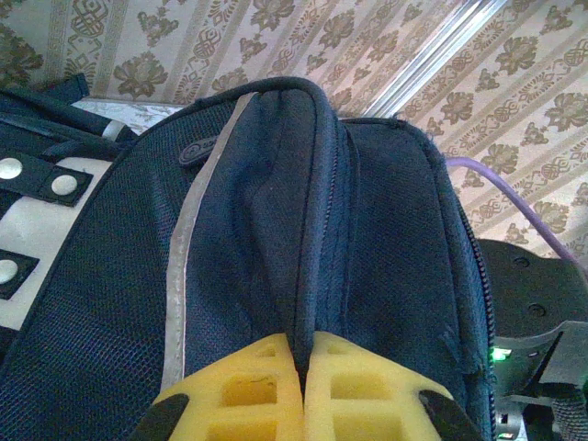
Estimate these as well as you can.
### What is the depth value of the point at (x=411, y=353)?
That's 0.103 meters.

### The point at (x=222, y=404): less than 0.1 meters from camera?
yes

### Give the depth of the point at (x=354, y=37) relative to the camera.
Estimated at 0.606 meters.

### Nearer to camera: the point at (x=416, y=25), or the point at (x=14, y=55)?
Should be the point at (x=14, y=55).

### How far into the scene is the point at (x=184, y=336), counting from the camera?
0.120 meters or so.

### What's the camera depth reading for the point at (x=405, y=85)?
Its depth is about 0.795 meters.

